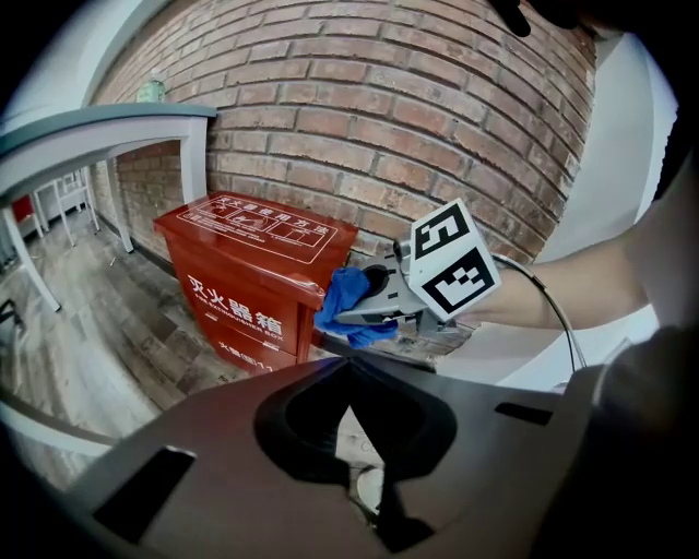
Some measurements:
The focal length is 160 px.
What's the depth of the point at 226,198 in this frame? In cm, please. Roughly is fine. Roughly 29 cm.
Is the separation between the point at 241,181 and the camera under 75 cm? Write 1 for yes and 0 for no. 1
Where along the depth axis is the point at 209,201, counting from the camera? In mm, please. Roughly 266 mm.
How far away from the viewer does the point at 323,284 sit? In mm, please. Roughly 185 mm.
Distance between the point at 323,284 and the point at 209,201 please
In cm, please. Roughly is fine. Roughly 32 cm.
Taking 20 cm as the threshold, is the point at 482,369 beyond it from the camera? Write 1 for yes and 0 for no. 1
